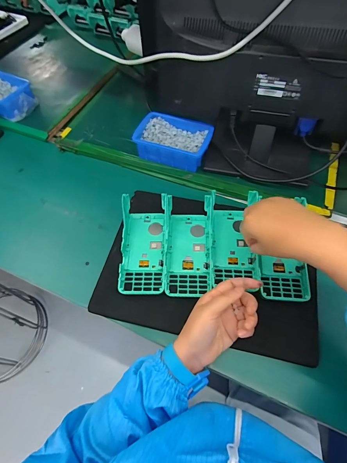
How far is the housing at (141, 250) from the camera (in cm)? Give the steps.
Edge pixels: (128, 194), (125, 294)
True span ≈ 16.8 cm
Span in pixels = √((128 - 125)² + (294 - 194)²) = 100 px
Focal length ≈ 260 px
Distance = focal length × true span / span in pixels = 260 × 16.8 / 100 = 43.7 cm
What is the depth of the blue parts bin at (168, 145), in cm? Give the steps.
Edge pixels: (135, 130), (206, 150)
True span ≈ 15.6 cm
Span in pixels = √((206 - 135)² + (150 - 130)²) = 74 px
Distance = focal length × true span / span in pixels = 260 × 15.6 / 74 = 54.8 cm
